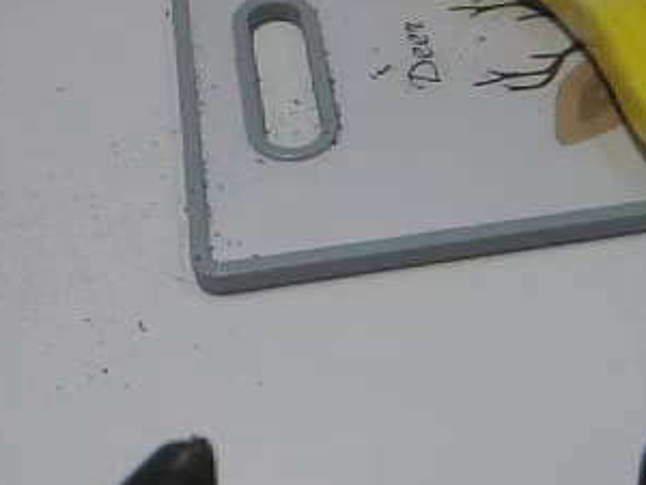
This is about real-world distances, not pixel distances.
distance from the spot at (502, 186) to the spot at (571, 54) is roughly 8.7 cm
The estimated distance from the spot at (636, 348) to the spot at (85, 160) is 24.6 cm.
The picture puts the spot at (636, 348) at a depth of 38.2 cm.
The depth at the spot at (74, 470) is 37.5 cm.
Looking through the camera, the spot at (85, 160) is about 46.9 cm away.
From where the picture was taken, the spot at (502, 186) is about 43.0 cm away.
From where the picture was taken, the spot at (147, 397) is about 39.1 cm away.
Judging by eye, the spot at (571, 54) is 47.5 cm from the camera.
